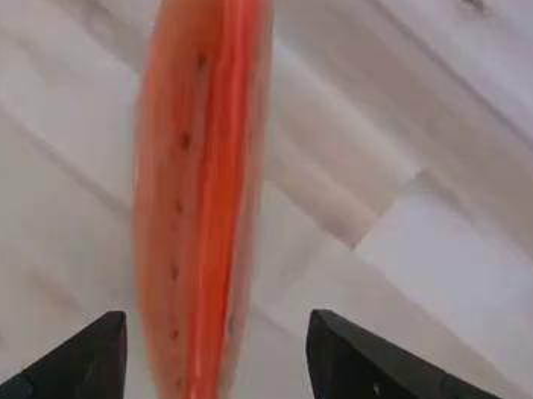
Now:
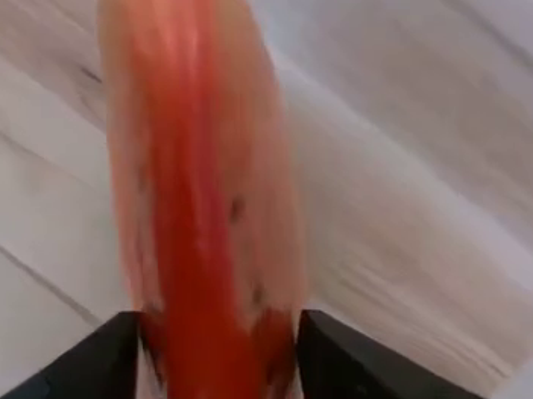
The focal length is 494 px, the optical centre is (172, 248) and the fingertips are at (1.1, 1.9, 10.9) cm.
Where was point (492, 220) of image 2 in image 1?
[359, 111]
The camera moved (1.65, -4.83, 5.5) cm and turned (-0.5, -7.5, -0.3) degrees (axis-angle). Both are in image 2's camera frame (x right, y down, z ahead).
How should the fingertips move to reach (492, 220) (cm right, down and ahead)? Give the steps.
Same point in image 1: (359, 111)
Lens distortion: small
Corrected for the turn = (359, 111) rotated by (0.5, 7.5, 0.3) degrees = (439, 99)
Shift in y = 99 - 220 = -121 px
Pixels from centre = 99 - 248 = -149 px
Depth = (focal length * move down - pixels from centre * move ahead) / shift = (494 * (-4.83) - (-149) * 5.5) / (-121) = (-2386.02 - (-819.5)) / (-121) = -1566.52 / (-121) = 12.9 cm
Right of the camera = (x - centre x) * depth / focal length = (492 - 172) * 12.9 / 494 = 8.4 cm
Down from the camera = (y - centre y) * depth / focal length = (220 - 248) * 12.9 / 494 = -0.7 cm
From the fingertips = (right, down, depth) - fingertips = (8.4, -0.7, 12.9) - (1.1, 1.9, 10.9) = (7.3, -2.6, 2.0) cm
Is that point where the fingertips would close? no
